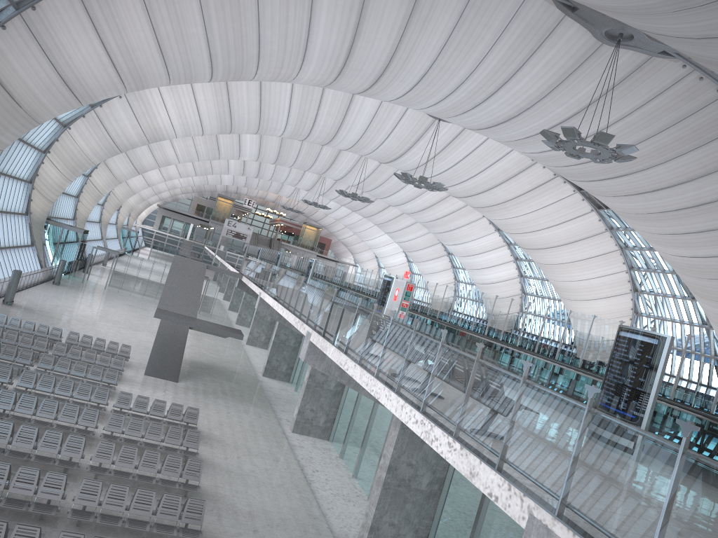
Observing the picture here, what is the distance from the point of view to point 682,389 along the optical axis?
1179 centimetres

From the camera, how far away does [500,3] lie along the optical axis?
25.6 m

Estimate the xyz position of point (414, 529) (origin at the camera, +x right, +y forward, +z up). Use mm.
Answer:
(1360, 15167, -6354)

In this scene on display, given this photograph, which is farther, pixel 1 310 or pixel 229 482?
pixel 1 310

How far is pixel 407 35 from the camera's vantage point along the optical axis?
27.4m

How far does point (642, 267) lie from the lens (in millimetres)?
50012

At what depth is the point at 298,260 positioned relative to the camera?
176 ft

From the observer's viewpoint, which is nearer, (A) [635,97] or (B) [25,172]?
(A) [635,97]

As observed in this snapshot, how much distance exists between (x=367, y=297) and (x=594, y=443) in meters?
22.4

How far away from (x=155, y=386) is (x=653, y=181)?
27.8 metres

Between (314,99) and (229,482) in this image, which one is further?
(314,99)

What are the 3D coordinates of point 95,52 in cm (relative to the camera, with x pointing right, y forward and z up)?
(-1095, 2580, 900)

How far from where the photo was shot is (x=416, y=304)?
25.6 m

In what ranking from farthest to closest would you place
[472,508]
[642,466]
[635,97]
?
[635,97]
[472,508]
[642,466]

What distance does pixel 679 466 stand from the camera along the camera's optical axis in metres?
3.90

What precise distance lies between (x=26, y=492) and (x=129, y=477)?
8.76 feet

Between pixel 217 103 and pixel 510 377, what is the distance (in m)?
41.3

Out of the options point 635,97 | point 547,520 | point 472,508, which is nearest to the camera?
point 547,520

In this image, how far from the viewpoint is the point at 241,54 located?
28.3m

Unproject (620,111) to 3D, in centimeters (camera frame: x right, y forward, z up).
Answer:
(1271, 3017, 767)

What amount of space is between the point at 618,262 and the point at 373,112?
79.6ft

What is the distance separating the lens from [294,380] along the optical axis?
110 ft

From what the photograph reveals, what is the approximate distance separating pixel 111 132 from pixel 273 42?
20.7 meters
